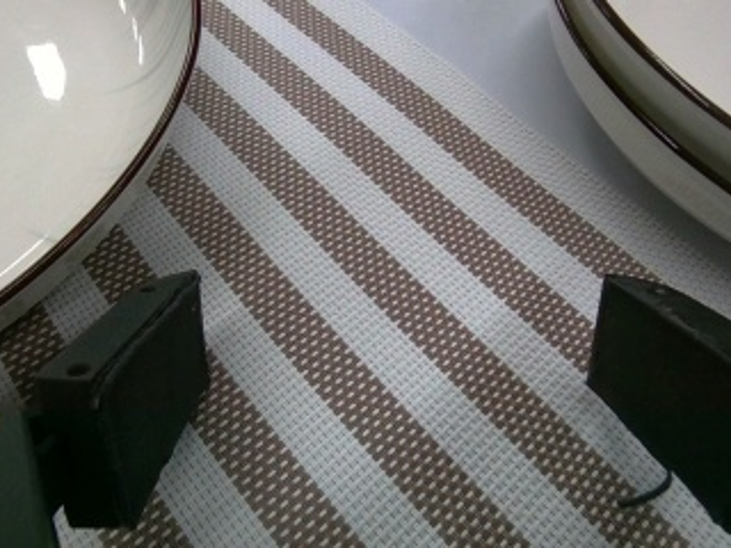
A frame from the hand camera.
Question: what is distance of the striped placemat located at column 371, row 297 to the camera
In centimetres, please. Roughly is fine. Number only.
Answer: 11

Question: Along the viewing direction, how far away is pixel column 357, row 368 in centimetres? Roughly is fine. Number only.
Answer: 10

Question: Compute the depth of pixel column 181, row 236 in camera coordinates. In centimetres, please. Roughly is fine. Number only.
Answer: 12

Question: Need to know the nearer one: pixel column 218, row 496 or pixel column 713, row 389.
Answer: pixel column 713, row 389

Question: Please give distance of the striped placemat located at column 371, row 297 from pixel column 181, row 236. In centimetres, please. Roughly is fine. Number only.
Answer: 5

